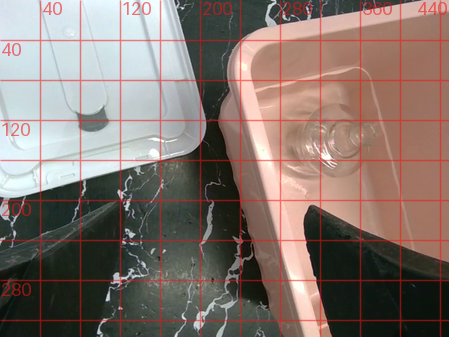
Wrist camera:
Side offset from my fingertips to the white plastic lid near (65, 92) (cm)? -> 14.8 centimetres left
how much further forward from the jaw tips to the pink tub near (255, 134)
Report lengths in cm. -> 6.1 centimetres
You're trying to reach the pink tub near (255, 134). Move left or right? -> right
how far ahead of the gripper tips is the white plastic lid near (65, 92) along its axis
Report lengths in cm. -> 16.7 centimetres
